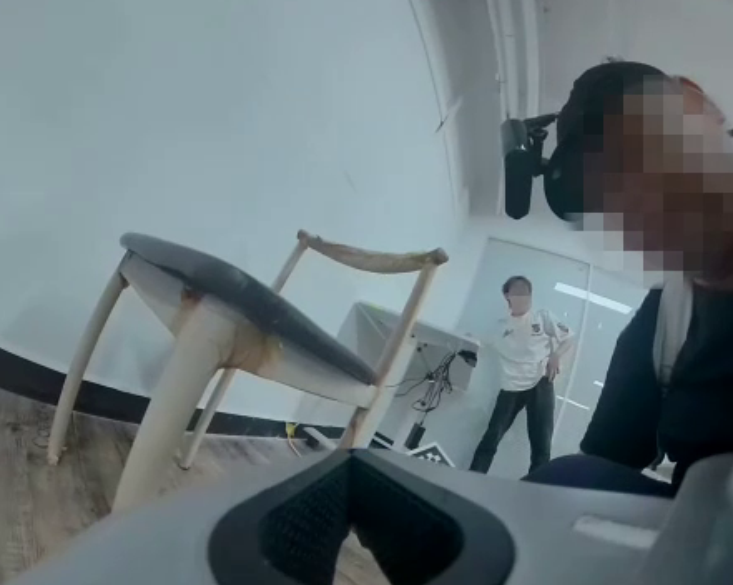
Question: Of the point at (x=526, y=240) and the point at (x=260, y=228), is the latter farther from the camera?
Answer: No.

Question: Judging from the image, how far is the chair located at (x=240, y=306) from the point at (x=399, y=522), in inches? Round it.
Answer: Approximately 5 inches.

